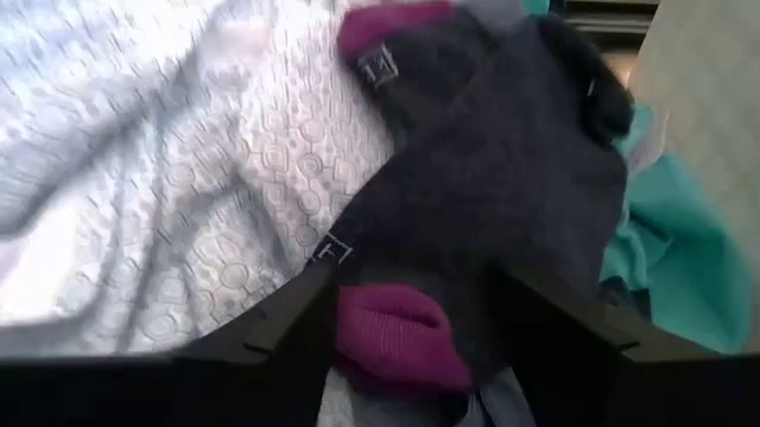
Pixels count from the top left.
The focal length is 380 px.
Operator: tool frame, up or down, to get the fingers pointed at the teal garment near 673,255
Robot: Go down.
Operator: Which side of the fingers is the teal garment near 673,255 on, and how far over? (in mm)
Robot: 131 mm to the right, approximately.
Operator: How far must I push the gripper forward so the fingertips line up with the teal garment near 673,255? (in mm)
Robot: Still 67 mm.
